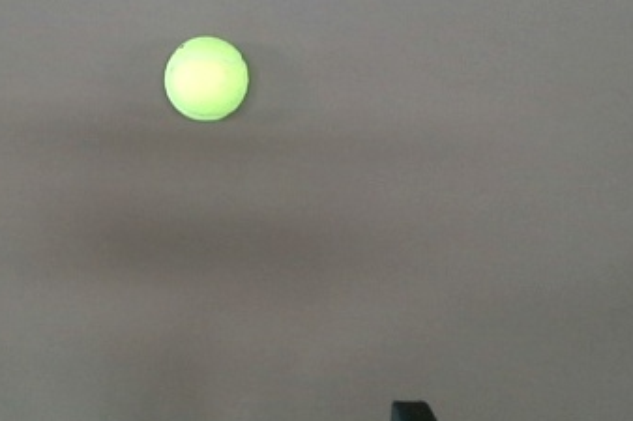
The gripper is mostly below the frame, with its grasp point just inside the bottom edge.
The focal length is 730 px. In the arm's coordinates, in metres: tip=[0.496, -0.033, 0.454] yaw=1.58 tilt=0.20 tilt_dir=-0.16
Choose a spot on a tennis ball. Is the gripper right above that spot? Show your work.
Tennis ball: at (205, 70)
Going straight down, the gripper lands at: (228, 68)
Error right in the picture ≈ -0.017 m
Error up in the picture ≈ -0.001 m
Picture right, in the arm's axes = (cos(yaw), sin(yaw)) = (cos(1.58), sin(1.58)) = (-0.009, 1.000)
Picture up, in the arm's axes = (-sin(yaw), cos(yaw)) = (-1.000, -0.009)
Move = error right × picture right + error up × picture up = -0.017 × (-0.009, 1.000) + (-0.001) × (-1.000, -0.009) = (0.001, -0.017) m
Target = tip + move = (0.496, -0.033) + (0.001, -0.017) = (0.497, -0.050) m
Length of the move = √(0.001² + (-0.017)²) = 0.017 m
Lined up (within 0.02 m)? 0.017 < 0.02, so yes
